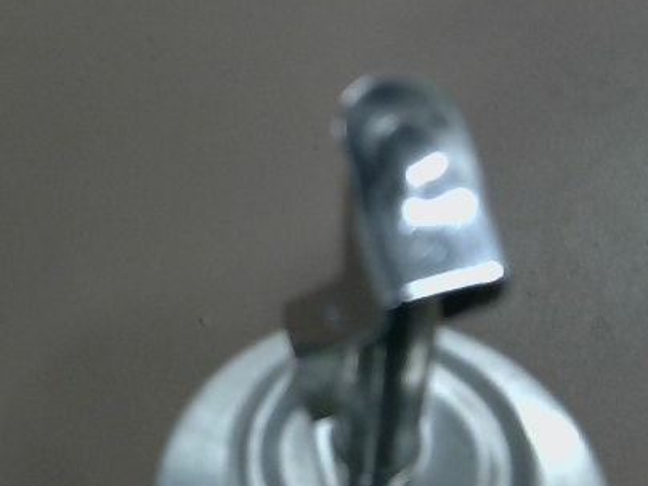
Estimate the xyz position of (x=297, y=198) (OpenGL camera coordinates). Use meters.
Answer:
(-0.013, 0.021, -0.353)

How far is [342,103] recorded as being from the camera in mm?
363

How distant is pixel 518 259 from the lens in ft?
1.18

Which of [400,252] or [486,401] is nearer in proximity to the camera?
[400,252]

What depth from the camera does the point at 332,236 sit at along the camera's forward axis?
13.83 inches

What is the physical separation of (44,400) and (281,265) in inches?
4.80

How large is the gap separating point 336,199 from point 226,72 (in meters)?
0.08

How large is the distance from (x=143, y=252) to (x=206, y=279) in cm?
3.2

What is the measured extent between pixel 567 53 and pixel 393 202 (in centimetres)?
28.8

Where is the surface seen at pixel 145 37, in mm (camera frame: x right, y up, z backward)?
(-87, 100, -357)

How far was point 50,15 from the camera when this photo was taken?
35.3 centimetres

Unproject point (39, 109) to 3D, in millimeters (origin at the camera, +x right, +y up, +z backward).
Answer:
(-135, 63, -345)

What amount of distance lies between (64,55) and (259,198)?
0.382 feet

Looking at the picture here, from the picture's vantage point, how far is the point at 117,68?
35.3 cm

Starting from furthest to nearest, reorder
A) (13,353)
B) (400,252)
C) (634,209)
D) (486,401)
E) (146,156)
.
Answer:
(634,209), (146,156), (13,353), (486,401), (400,252)

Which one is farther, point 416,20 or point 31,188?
point 416,20

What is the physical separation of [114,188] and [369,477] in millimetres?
223

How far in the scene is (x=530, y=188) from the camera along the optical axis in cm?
36.8

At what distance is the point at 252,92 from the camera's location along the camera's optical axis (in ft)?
1.18

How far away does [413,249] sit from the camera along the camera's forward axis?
12.8cm

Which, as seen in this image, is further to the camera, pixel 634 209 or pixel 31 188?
pixel 634 209

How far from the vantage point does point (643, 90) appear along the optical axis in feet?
1.26

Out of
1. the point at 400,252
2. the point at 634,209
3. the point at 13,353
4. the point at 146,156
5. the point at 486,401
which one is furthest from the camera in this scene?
the point at 634,209
